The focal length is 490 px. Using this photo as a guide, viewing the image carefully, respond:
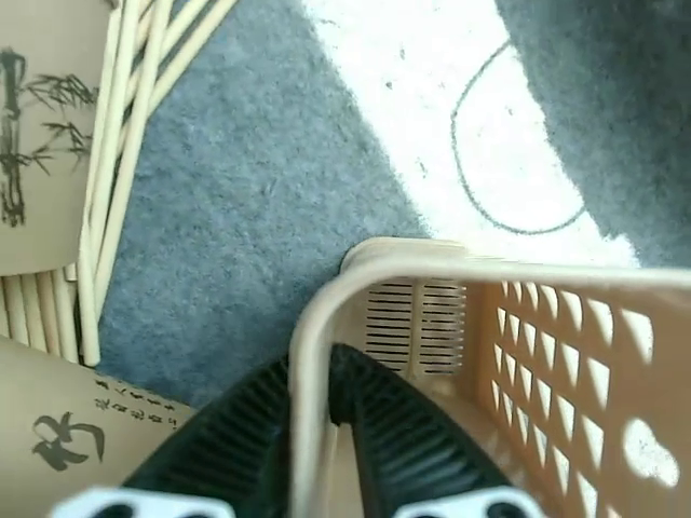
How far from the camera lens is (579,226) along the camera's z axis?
0.274m

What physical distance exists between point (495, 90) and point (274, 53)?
0.113m

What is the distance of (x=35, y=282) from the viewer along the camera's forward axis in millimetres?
193

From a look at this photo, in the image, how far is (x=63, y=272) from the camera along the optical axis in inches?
7.65

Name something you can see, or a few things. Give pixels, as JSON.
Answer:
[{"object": "tan slotted plastic basket", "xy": [432, 266]}]

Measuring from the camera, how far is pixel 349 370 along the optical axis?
118 mm

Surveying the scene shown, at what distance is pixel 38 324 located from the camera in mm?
195

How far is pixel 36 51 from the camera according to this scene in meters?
0.126

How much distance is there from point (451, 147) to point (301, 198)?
8.2 cm

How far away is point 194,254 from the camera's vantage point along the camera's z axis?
215 millimetres

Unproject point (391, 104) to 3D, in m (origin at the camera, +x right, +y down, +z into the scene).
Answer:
(0.016, -0.076, 0.236)

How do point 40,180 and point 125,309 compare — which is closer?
point 40,180

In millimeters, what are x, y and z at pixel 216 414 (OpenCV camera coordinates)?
(-29, 31, 99)

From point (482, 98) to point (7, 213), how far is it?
21.0 cm

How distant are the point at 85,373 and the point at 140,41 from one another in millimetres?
132

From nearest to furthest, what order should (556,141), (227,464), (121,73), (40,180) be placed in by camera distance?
1. (227,464)
2. (40,180)
3. (121,73)
4. (556,141)

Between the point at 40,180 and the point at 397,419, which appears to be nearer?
the point at 397,419

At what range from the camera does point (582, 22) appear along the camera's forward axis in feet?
0.868
